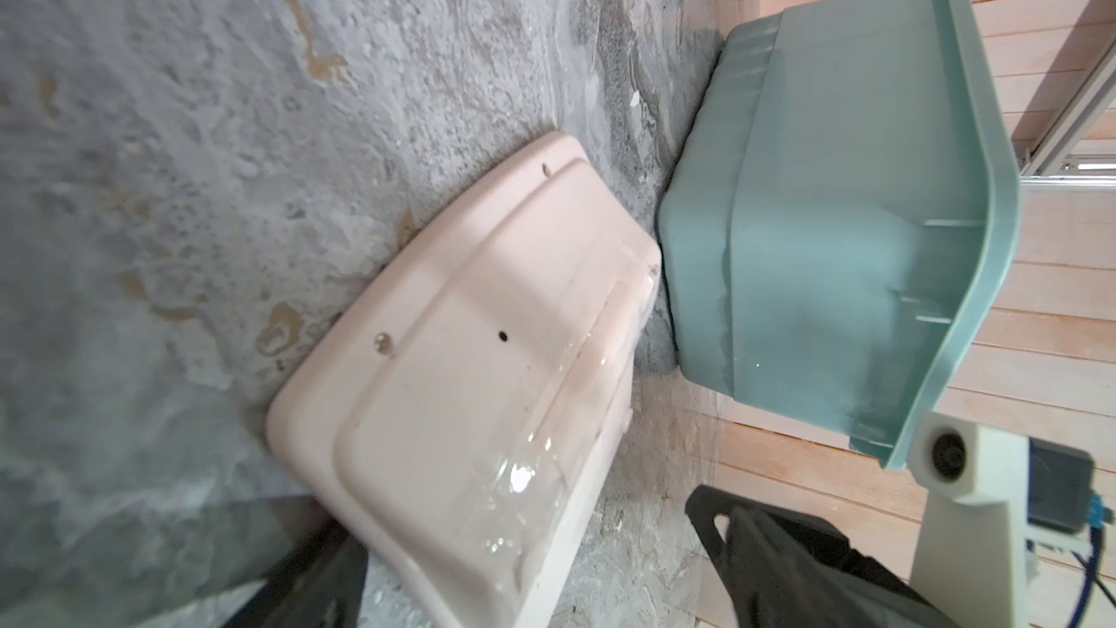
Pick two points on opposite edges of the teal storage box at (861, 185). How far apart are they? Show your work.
Real size ≈ 17.2 cm
Edge pixels: (696, 117), (1013, 248)
Size in pixels = √((1013 - 696)² + (248 - 117)²) = 343 px
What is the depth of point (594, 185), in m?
0.149
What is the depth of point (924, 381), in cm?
21.5
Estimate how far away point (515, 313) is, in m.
0.109
